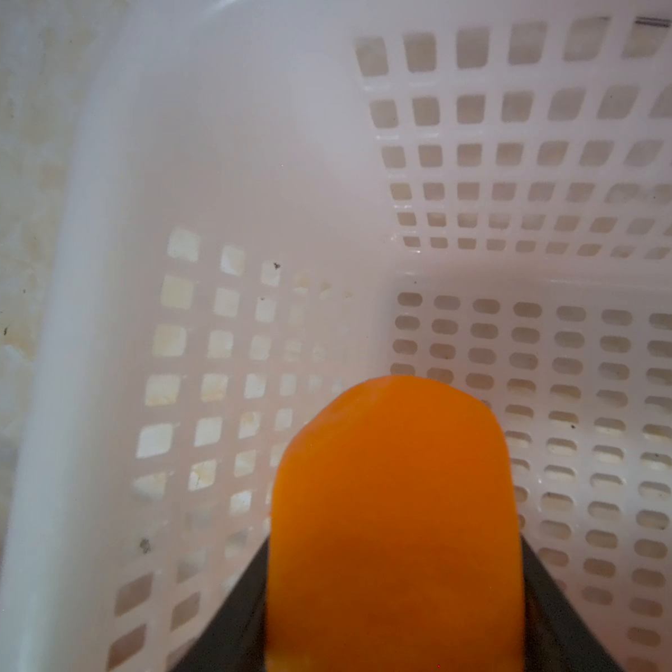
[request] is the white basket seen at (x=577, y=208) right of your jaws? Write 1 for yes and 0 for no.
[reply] 1
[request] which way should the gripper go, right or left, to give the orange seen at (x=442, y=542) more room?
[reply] Left.
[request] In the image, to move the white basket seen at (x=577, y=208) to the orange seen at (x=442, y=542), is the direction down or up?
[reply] Down.
